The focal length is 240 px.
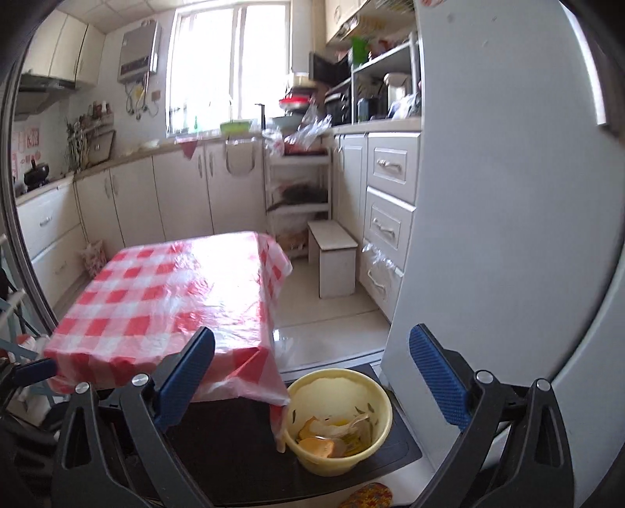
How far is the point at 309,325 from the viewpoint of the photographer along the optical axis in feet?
3.21

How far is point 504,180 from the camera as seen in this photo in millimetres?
231

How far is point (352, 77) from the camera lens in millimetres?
1138

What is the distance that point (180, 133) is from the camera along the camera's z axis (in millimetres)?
1594

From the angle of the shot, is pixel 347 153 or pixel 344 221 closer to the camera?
pixel 347 153

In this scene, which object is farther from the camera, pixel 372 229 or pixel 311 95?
pixel 311 95

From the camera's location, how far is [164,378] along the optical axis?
0.07 metres

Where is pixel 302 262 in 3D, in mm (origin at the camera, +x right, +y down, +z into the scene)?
(-64, -1, 1458)

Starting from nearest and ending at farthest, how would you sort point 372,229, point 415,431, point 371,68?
1. point 415,431
2. point 372,229
3. point 371,68

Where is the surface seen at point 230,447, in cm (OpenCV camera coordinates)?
(-23.2, 51.7, 49.5)

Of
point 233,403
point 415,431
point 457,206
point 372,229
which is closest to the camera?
point 457,206

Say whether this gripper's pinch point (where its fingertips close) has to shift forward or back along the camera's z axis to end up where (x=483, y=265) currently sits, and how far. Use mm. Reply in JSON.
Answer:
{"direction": "forward", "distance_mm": 164}

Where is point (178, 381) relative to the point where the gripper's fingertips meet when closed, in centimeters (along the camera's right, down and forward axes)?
(-5.2, 0.9, -5.6)

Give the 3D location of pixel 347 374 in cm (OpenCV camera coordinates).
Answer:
(7.4, 24.0, 47.7)

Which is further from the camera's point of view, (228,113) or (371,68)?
(228,113)

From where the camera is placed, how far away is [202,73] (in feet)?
4.62

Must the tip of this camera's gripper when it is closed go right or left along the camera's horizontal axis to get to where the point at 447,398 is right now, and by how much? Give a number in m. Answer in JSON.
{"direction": "right", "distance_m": 0.050}

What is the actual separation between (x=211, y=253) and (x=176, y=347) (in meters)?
0.34

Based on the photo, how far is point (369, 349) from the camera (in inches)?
33.46

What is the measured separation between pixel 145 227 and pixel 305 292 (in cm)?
119.9

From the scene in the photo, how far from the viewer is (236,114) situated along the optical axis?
166.8 cm

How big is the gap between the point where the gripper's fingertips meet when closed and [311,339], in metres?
0.82

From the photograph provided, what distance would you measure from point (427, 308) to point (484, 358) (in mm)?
167

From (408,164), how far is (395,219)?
0.634ft

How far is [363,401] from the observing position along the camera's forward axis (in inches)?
18.95

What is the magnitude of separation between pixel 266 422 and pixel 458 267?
486 millimetres

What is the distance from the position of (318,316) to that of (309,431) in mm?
580
